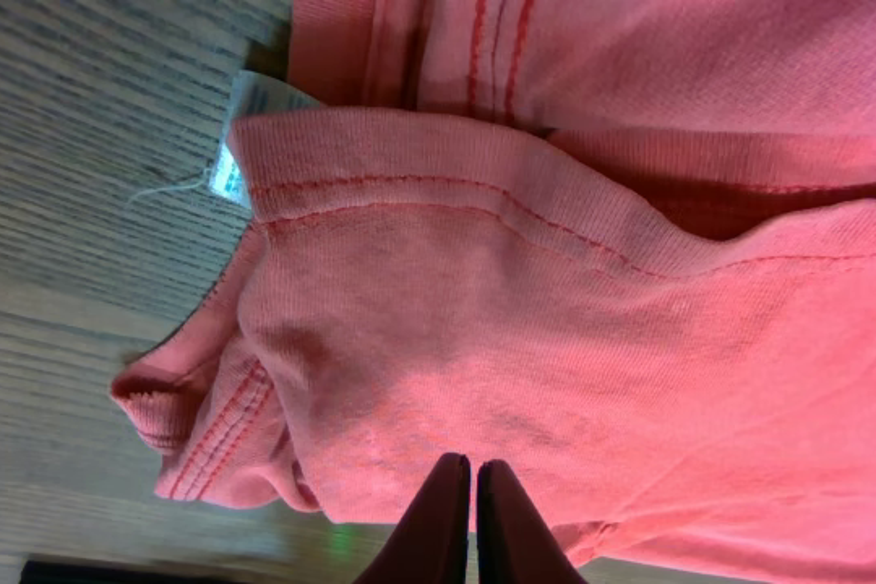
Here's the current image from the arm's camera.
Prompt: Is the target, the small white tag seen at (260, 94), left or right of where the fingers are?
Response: Pretty sure it's left.

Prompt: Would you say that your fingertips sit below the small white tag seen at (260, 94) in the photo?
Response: Yes.

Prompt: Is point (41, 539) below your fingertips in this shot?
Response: Yes.

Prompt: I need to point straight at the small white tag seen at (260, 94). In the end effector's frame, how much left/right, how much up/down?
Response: It's 40 millimetres to the left and 63 millimetres up.

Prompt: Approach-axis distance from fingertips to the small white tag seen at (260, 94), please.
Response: Around 34 millimetres to go.

